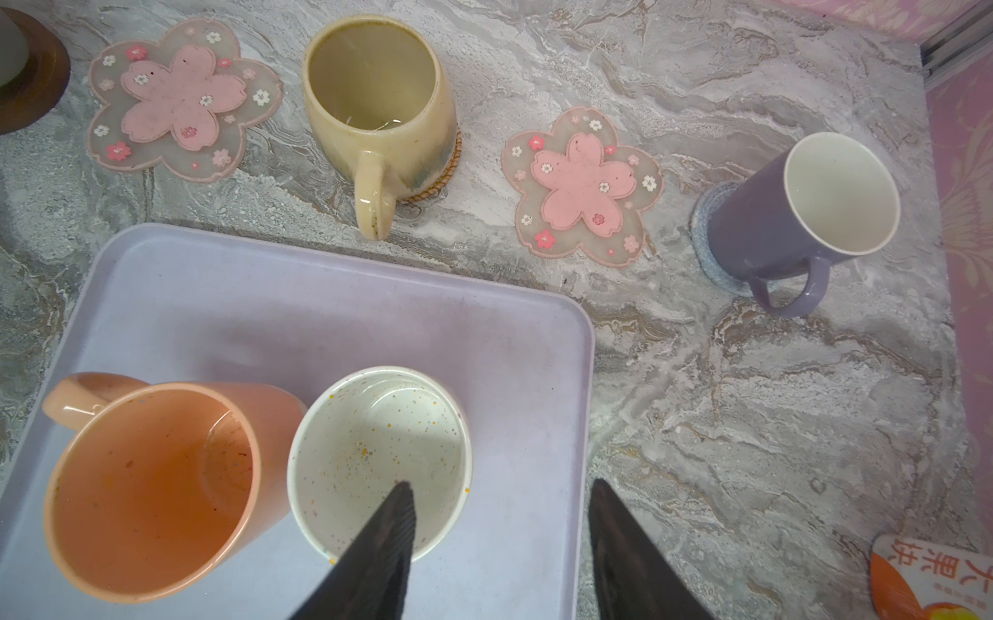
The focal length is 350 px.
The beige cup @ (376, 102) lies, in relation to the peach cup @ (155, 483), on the right side of it in the image.
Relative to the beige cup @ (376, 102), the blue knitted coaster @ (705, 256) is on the right in the image.
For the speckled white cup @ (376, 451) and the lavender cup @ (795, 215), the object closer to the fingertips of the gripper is the speckled white cup.
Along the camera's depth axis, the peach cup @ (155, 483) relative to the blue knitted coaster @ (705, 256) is closer.
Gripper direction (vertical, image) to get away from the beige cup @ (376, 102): down.
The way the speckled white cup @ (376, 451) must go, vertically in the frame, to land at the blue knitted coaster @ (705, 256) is up.
